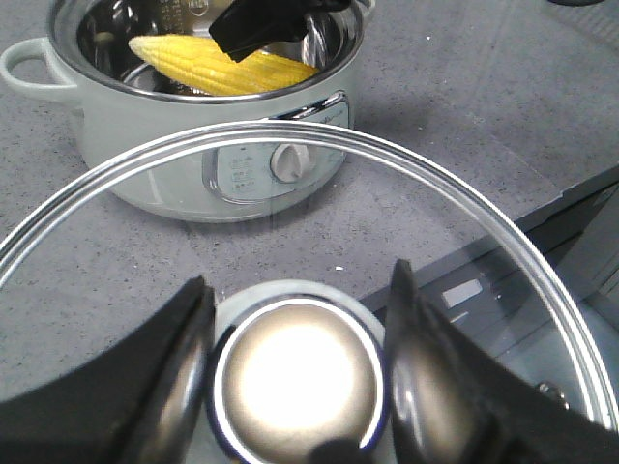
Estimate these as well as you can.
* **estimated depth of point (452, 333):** 3.7in
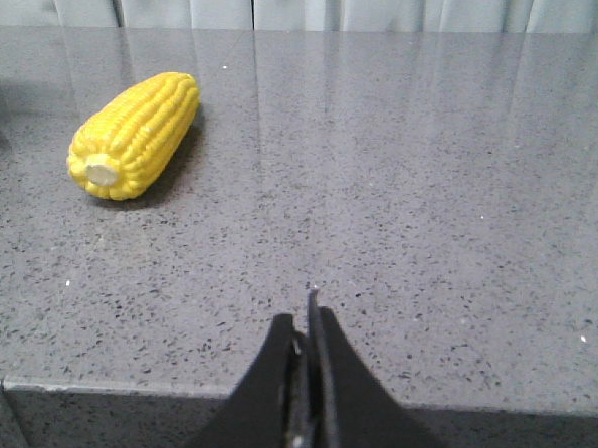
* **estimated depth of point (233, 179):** 12.7in
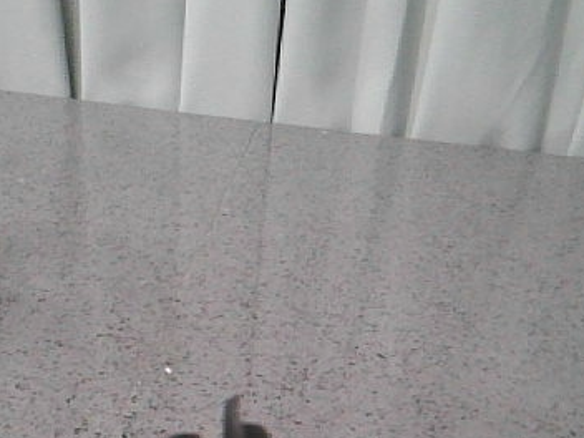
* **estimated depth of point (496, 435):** 15.8in
